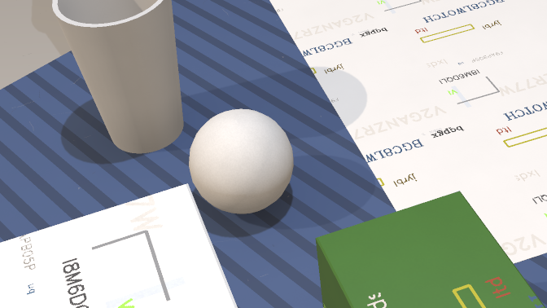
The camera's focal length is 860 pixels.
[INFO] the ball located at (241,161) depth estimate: 440 mm
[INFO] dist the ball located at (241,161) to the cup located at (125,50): 91 mm
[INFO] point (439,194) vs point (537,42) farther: point (537,42)
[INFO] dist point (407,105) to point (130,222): 312 mm
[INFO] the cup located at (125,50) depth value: 465 mm
